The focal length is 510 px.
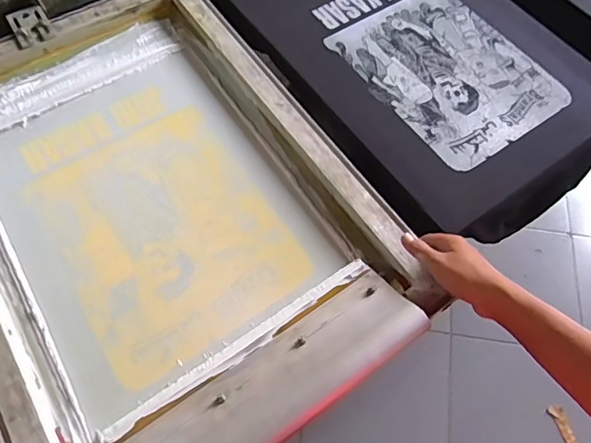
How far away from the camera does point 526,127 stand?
71.7cm

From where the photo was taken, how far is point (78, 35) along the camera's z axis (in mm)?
777

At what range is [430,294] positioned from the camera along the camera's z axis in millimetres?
568

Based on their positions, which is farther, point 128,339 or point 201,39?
point 201,39

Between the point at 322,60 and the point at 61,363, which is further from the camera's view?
the point at 322,60

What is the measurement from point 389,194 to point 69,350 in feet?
1.404

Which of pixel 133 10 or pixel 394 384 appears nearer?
pixel 133 10

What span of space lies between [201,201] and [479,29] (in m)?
0.534

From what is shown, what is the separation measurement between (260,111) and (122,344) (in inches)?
14.11

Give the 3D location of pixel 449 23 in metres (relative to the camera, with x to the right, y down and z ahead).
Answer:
(0.255, -0.328, 0.809)

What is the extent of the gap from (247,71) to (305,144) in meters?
0.155

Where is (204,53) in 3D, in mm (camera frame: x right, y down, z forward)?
(-136, -257, 768)

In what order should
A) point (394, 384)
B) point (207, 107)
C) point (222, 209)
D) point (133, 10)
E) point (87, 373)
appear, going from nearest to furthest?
point (87, 373) < point (222, 209) < point (207, 107) < point (133, 10) < point (394, 384)

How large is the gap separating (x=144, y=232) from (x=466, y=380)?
1127 millimetres

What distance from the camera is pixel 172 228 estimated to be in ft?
2.102

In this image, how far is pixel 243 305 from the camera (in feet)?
1.943

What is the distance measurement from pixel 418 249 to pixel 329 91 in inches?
12.23

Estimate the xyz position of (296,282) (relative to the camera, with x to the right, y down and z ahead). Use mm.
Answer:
(2, 71, 601)

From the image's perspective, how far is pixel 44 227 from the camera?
63.4 centimetres

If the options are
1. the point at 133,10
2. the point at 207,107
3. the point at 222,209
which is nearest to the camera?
the point at 222,209

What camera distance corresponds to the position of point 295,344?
0.535 meters

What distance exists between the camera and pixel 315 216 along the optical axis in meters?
0.646

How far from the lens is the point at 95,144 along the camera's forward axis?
0.698 meters
